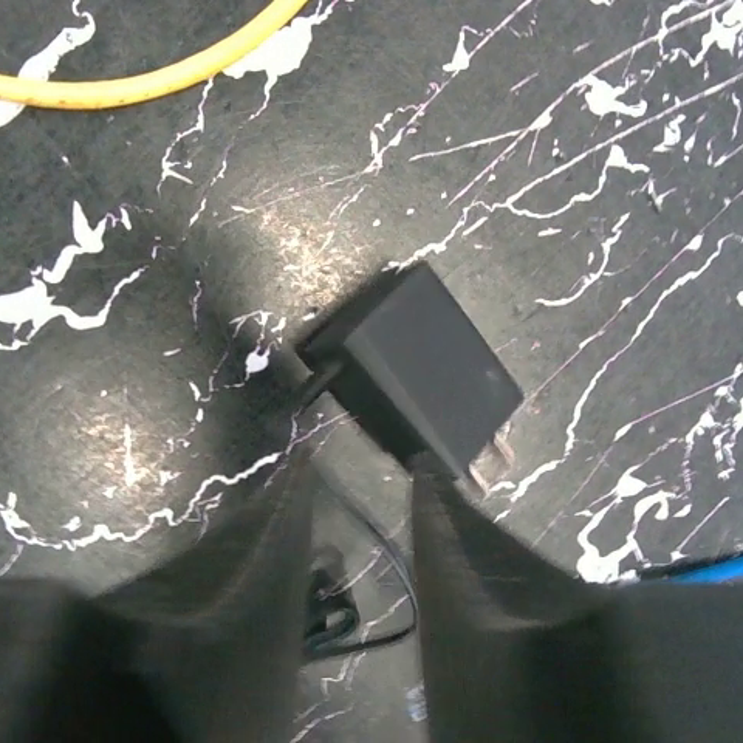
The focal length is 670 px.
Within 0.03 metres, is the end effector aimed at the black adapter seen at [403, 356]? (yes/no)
Yes.
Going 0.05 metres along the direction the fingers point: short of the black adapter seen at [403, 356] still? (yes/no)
No.
